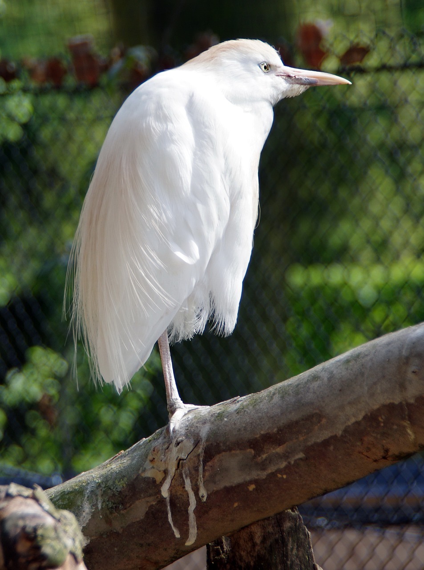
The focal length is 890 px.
[request] Along the viewing direction, how far away is the point at [103, 181]? Roughly is fine.
[reply] 73 cm.
[request] What is the distance between the camera and the white egret? Roughly is fine.
[reply] 69 cm.
[request] Need depth of the point at [238, 438] from the camera. Roughly is fine.
[reply] 54 cm.
[request] How far apart are the point at [400, 409] and the white egret near [175, 207] in real space, point to point? Roughly is fine.
[reply] 27 cm.
[request] Is the point at [296, 488] less than 34 cm away from where the picture was taken?
[reply] No.
